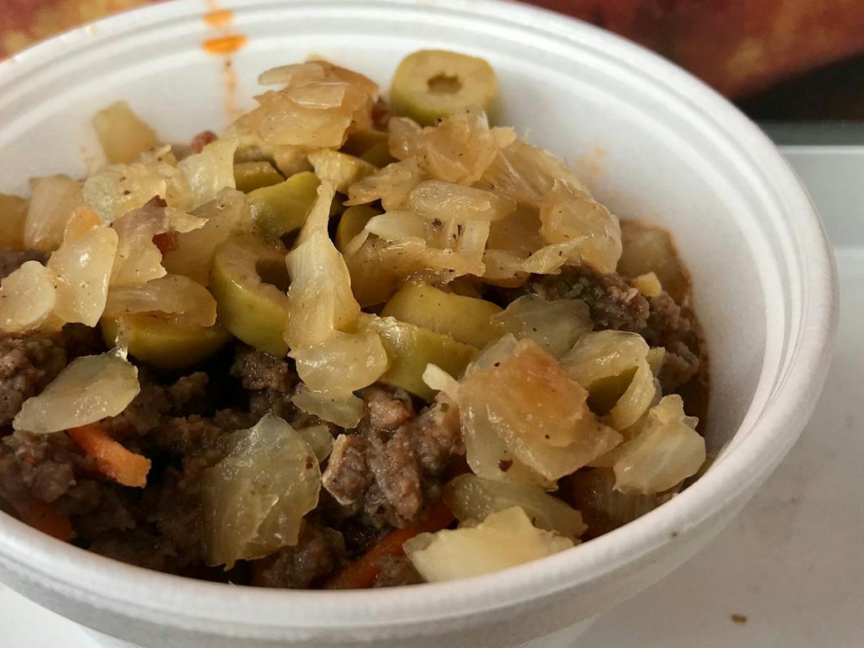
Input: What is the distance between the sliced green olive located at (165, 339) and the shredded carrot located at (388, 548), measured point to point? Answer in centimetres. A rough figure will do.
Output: My estimate is 3 centimetres.
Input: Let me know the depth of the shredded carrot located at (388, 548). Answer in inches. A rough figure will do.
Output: About 5 inches from the camera.
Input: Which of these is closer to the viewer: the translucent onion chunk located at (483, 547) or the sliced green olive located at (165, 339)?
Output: The translucent onion chunk is closer.
